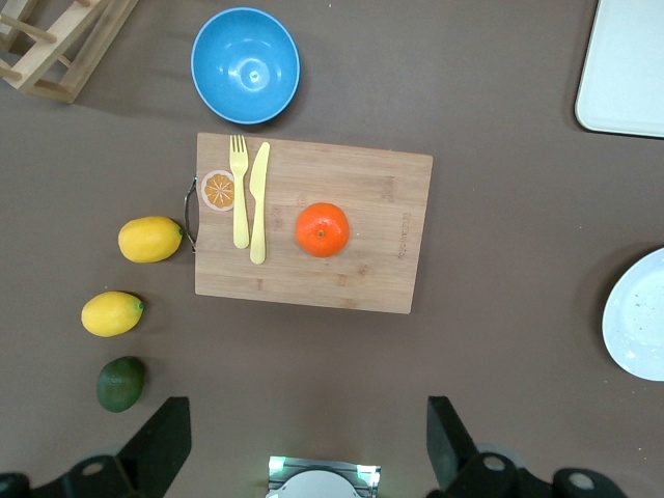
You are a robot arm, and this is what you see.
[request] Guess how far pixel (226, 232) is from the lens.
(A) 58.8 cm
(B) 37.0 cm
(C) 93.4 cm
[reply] A
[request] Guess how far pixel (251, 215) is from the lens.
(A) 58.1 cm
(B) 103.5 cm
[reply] A
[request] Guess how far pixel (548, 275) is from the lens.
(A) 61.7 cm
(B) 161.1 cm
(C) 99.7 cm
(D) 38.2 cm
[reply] A
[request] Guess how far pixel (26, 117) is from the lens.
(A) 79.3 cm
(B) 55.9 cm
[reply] B
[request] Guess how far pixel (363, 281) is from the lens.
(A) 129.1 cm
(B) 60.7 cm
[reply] B
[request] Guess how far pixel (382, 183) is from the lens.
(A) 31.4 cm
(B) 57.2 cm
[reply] B
